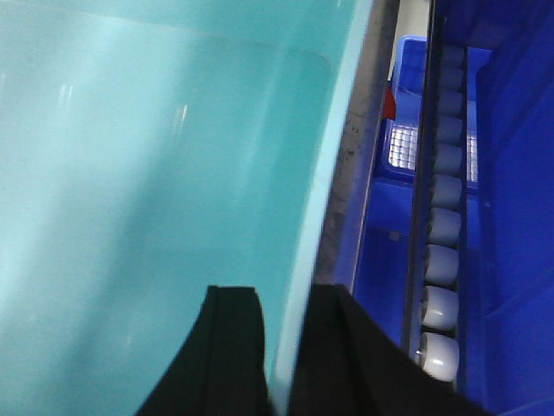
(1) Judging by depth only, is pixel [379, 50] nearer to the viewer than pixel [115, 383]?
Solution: Nope.
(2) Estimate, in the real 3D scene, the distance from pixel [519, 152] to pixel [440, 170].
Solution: 8.7 centimeters.
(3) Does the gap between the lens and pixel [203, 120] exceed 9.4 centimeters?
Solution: Yep.
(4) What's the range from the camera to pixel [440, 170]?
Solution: 41.9 centimeters.
